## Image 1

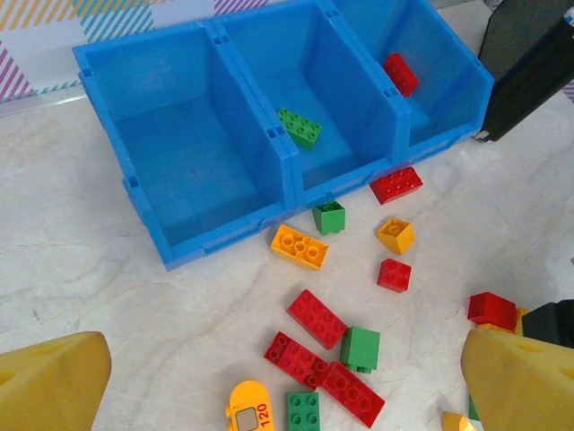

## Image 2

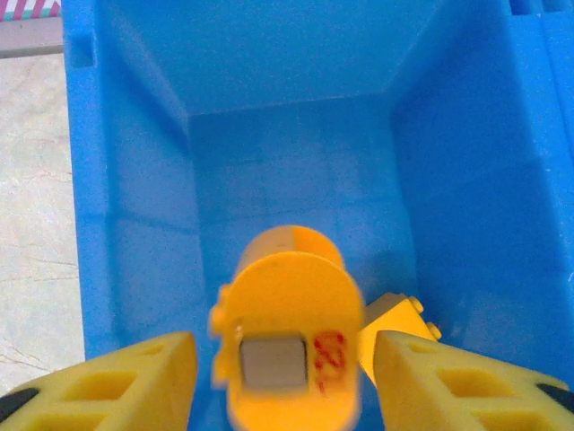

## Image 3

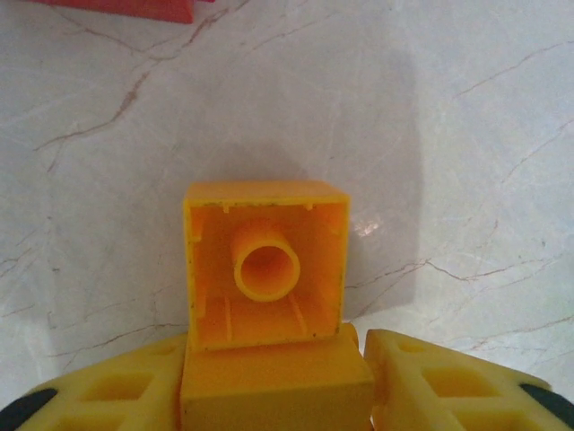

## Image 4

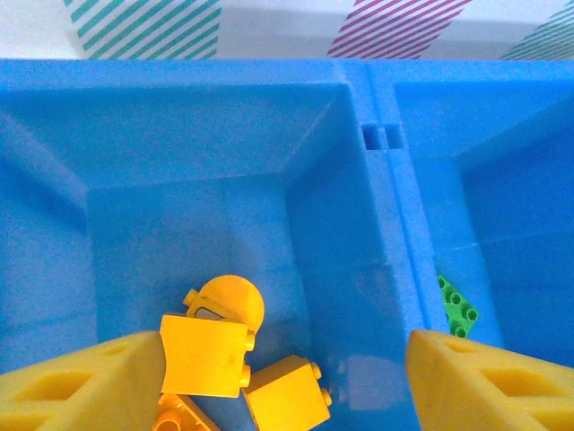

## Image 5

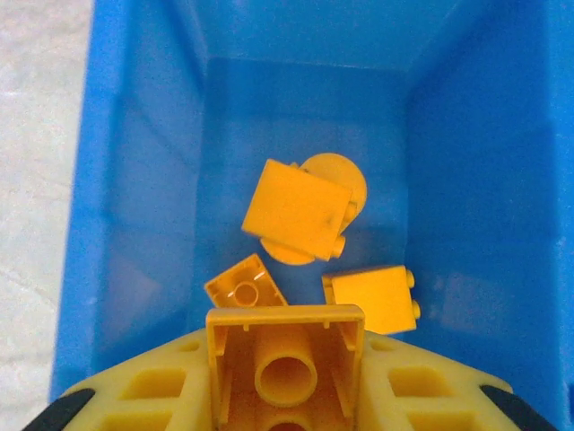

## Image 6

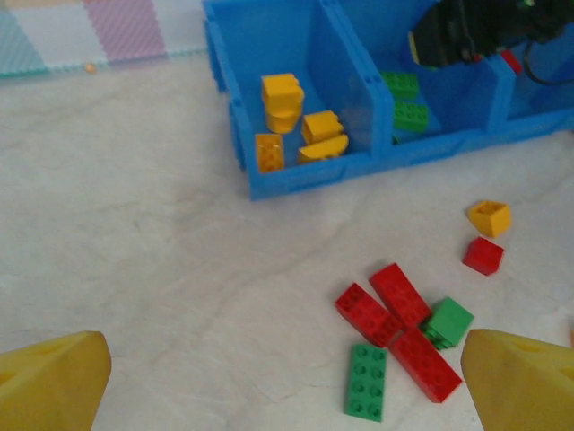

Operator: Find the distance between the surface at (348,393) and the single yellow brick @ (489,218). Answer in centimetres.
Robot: Somewhere around 25.3 cm.
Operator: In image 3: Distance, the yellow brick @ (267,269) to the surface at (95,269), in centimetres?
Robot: 4.3 cm or so.
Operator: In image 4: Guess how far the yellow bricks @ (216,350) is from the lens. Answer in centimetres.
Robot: The camera is 15.6 cm from the yellow bricks @ (216,350).
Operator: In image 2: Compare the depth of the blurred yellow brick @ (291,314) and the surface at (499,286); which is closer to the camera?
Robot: It's the blurred yellow brick @ (291,314).
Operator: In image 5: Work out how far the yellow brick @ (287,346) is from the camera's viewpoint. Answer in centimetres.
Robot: About 7.5 cm from the camera.
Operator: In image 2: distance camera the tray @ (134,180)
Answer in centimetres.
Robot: Somewhere near 12.7 cm.
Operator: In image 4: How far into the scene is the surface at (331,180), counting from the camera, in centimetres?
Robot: 17.2 cm or so.
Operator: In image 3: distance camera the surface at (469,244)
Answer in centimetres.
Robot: Its depth is about 10.4 cm.
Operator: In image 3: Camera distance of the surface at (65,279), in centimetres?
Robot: Approximately 8.5 cm.
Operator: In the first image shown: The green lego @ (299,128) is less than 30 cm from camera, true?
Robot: No
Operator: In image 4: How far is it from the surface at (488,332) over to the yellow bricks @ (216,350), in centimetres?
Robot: About 21.8 cm, straight-line.
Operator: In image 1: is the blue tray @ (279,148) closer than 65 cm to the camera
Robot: Yes
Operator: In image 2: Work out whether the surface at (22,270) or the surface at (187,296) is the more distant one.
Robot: The surface at (22,270) is deeper.
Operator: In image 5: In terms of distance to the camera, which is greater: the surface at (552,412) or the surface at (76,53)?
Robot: The surface at (76,53), I'd say.
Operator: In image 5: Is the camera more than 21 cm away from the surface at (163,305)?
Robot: No
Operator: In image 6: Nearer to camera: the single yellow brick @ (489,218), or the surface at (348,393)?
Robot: The surface at (348,393).
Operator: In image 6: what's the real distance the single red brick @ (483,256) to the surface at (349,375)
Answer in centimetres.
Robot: Looks like 20.1 cm.
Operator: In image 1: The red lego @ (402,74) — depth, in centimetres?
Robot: Estimated at 53.4 cm.
